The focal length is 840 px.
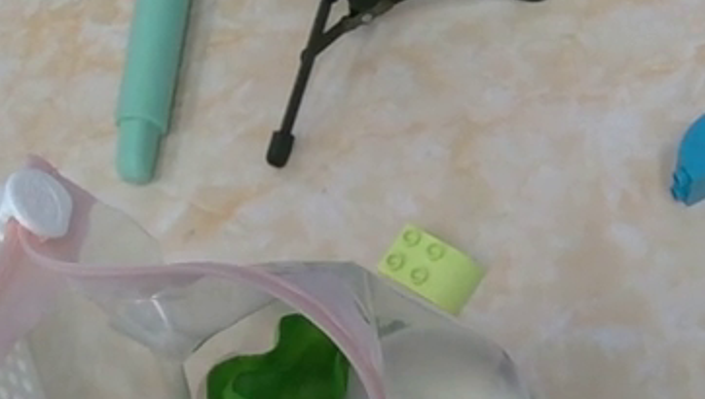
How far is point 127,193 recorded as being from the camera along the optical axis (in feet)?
1.807

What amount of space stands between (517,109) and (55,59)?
1.081 ft

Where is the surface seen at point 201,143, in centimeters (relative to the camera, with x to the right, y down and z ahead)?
(-9.5, -3.4, 55.3)

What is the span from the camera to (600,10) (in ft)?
1.705

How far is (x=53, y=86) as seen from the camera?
1.998 feet

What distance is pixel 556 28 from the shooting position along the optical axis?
52.2 centimetres

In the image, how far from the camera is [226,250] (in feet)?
1.682

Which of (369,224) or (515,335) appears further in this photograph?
(369,224)

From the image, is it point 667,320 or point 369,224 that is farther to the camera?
point 369,224

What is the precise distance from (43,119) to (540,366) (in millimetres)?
377

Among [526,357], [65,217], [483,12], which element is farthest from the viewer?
[483,12]

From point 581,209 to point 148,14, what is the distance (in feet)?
0.998

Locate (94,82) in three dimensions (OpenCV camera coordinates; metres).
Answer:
(-0.175, -0.078, 0.600)

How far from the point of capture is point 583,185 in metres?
0.470

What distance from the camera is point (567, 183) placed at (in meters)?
0.474

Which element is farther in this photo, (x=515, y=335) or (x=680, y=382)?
(x=515, y=335)

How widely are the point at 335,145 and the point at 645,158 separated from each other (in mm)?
183

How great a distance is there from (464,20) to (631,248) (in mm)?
186

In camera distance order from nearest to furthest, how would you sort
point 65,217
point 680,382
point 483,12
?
1. point 65,217
2. point 680,382
3. point 483,12

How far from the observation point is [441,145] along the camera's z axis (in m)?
0.507

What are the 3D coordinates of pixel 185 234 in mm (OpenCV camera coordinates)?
(-101, 23, 526)

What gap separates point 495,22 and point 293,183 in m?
0.161

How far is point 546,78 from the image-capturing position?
508mm
